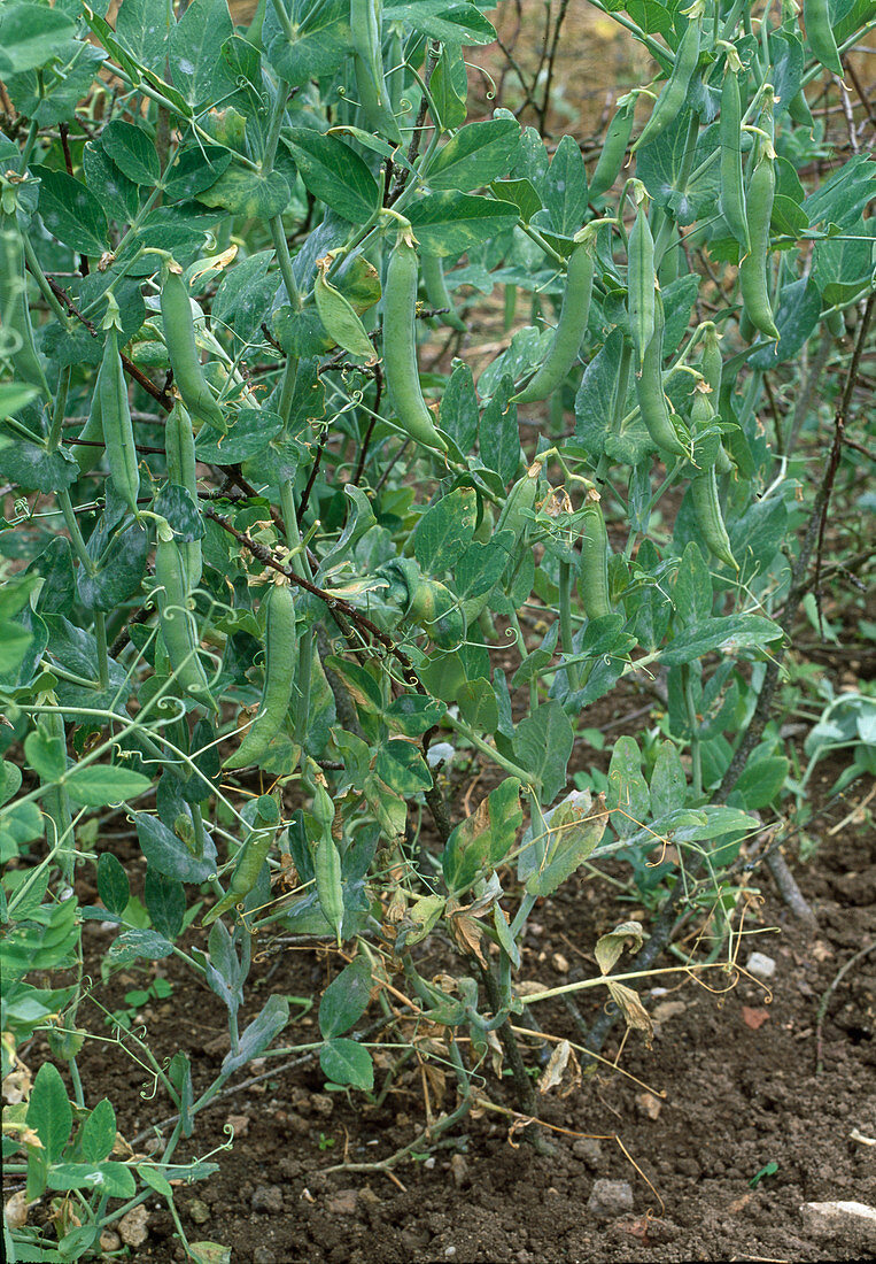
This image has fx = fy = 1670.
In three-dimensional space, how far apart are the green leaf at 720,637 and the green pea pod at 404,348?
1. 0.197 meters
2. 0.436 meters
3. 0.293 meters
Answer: 1
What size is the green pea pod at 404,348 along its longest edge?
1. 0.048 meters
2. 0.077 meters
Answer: 2
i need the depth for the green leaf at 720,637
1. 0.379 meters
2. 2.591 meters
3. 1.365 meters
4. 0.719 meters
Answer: 4
